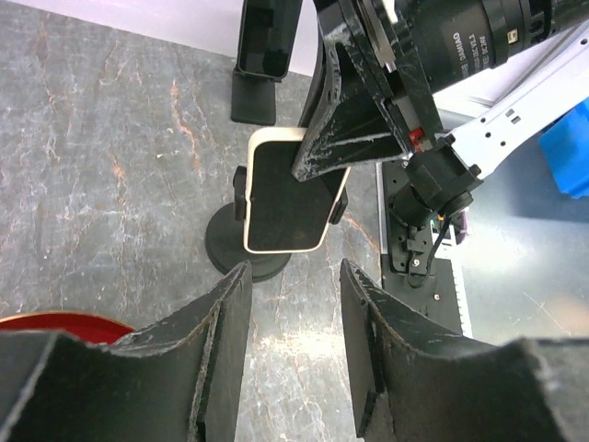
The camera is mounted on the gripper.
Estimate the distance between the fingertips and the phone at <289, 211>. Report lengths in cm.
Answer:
15.9 cm
